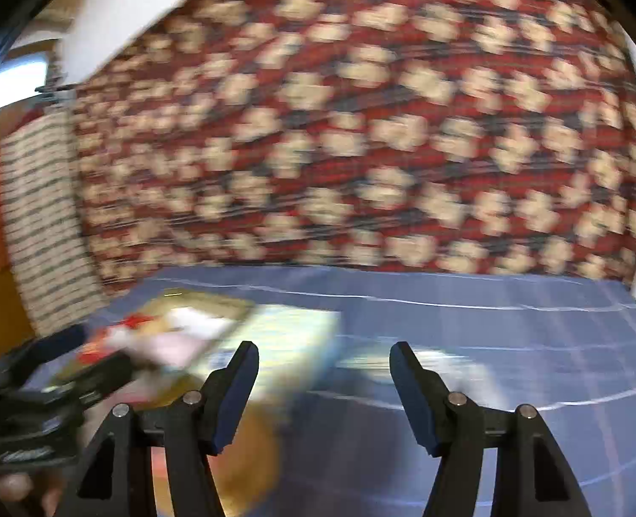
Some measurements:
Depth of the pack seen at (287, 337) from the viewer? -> The estimated depth of the pack seen at (287, 337) from the camera is 23.3 centimeters.
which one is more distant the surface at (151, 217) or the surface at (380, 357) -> Of the surface at (151, 217) and the surface at (380, 357), the more remote from the camera is the surface at (151, 217).
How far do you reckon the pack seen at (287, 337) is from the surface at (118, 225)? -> The distance from the pack seen at (287, 337) to the surface at (118, 225) is 84.9 centimeters.
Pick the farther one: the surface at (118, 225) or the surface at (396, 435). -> For the surface at (118, 225) versus the surface at (396, 435), the deeper object is the surface at (118, 225).
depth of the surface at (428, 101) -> Looking through the camera, the surface at (428, 101) is about 32.6 centimeters away.
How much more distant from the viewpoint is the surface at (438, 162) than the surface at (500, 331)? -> Along the optical axis, the surface at (438, 162) is offset behind the surface at (500, 331) by 10.5 centimeters.
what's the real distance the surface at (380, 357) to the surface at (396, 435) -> The distance separating the surface at (380, 357) and the surface at (396, 435) is roughly 8.5 centimeters.
